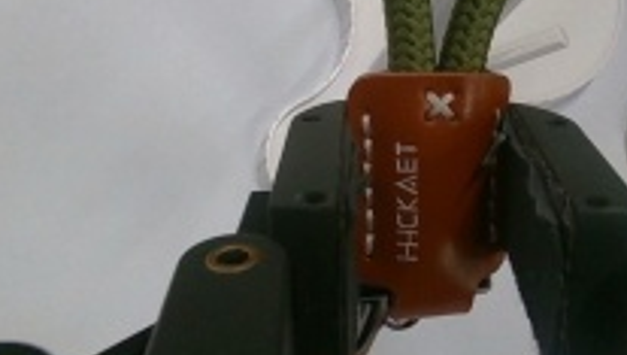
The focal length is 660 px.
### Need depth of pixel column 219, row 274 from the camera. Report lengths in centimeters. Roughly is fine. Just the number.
7

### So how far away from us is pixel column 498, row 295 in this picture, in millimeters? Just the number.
286

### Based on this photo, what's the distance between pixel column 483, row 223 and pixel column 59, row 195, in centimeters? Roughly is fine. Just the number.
19

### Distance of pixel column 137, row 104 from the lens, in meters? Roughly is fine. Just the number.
0.27

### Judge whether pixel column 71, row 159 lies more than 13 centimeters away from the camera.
yes

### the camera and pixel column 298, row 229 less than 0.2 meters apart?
yes

